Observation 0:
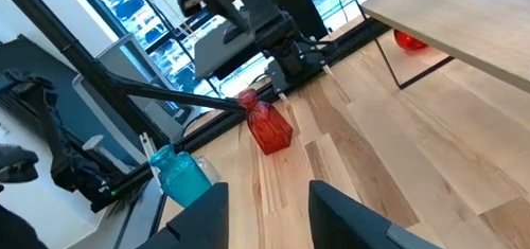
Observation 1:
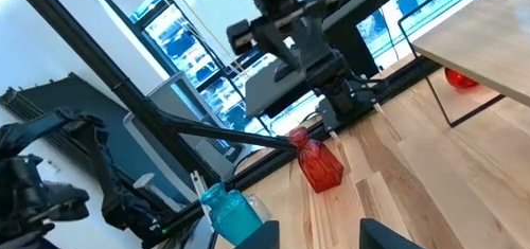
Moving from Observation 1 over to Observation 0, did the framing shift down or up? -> Down.
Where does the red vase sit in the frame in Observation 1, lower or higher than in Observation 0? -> Lower.
